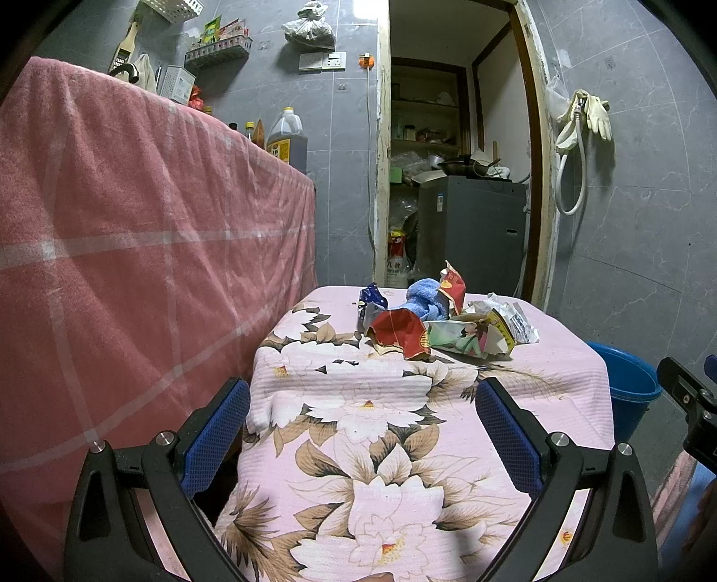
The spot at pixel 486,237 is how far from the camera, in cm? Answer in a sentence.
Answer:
The distance between the lens and the spot at pixel 486,237 is 129cm.
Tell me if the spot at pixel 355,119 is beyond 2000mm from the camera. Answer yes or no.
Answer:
No
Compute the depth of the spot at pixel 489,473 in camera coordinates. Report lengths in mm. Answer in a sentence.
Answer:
Seen from the camera, the spot at pixel 489,473 lies at a depth of 147mm.
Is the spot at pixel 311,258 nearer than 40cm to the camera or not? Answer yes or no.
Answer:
No
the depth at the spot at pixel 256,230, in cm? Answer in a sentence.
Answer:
Looking through the camera, the spot at pixel 256,230 is about 35cm away.
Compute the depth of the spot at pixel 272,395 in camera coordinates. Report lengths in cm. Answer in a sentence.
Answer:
The distance between the lens and the spot at pixel 272,395 is 24cm.
